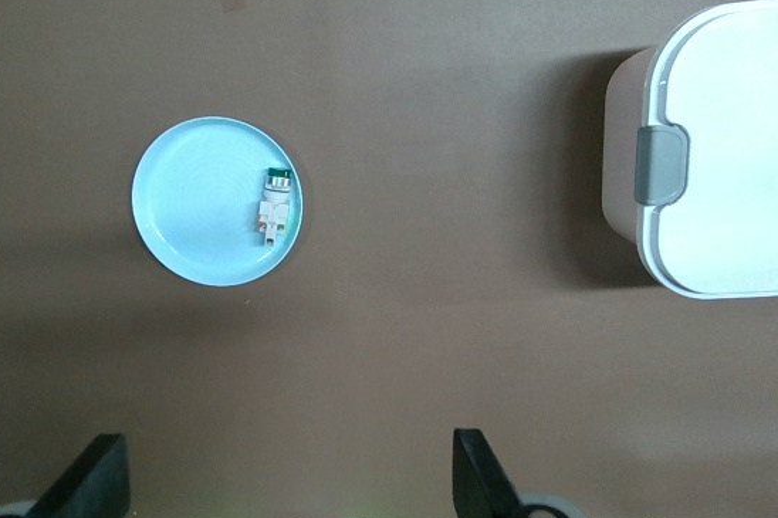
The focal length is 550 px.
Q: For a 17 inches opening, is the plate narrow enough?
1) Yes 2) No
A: 1) Yes
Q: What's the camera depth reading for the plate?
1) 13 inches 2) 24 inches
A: 2) 24 inches
